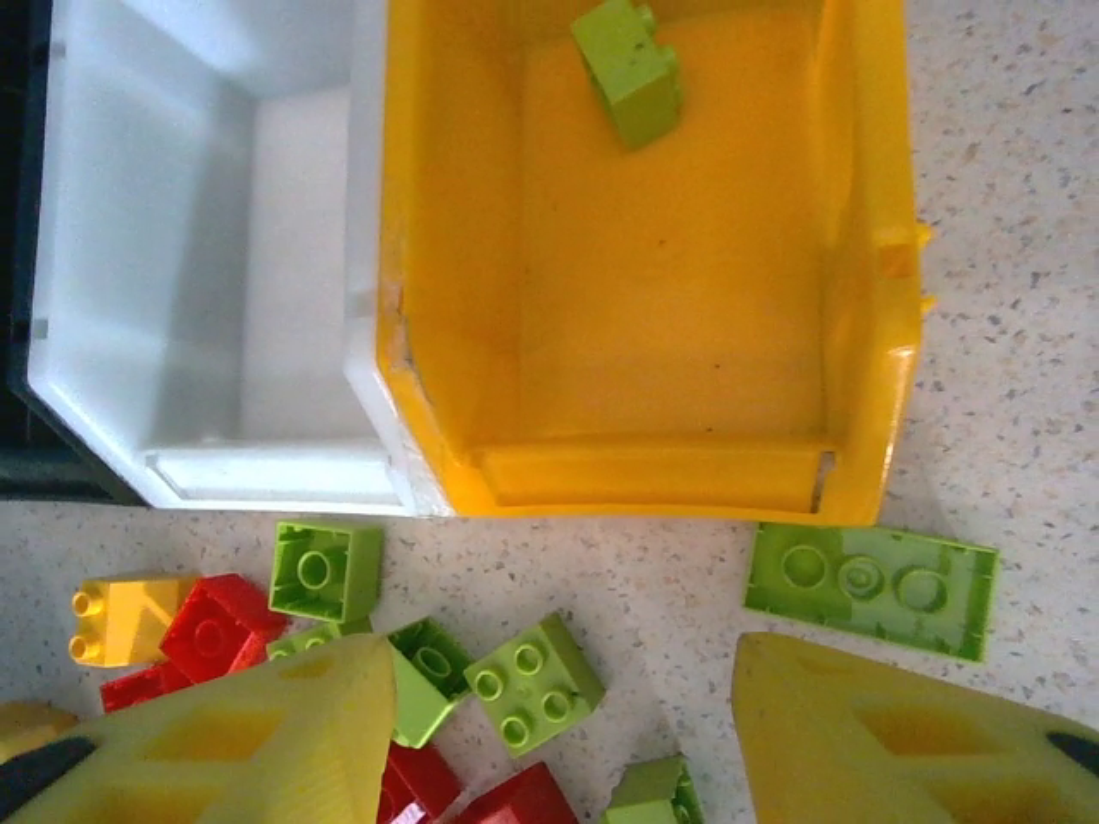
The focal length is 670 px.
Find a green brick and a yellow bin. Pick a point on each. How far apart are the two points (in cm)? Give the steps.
Green brick: at (327, 575), depth ≈ 23.1 cm
Yellow bin: at (670, 327), depth ≈ 22.0 cm
Difference in the image plane ≈ 14.4 cm
Depth difference = 23.1 − 22.0 = 1.1 cm
Distance = √(difference in the image plane² + depth difference²) = √(14.4² + 1.1²) = 14.4 cm
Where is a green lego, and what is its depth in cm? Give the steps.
Location: (536, 685)
Opposite edges: (490, 715), (583, 656)
Size in pixels = √((583 − 490)² + (715 − 656)²) = 110 px
Physical size ≈ 3.4 cm
Distance from the camera = focal length × physical size ÷ size in pixels = 670 × 3.4 ÷ 110 = 20.7 cm
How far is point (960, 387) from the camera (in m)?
0.20
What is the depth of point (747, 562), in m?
0.21
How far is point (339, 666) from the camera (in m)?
0.08
